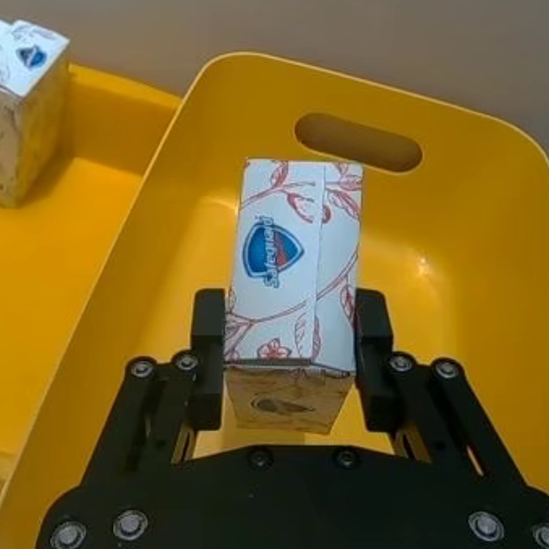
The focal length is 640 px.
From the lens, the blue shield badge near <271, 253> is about 165 mm away.
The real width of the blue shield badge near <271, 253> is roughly 13 mm.
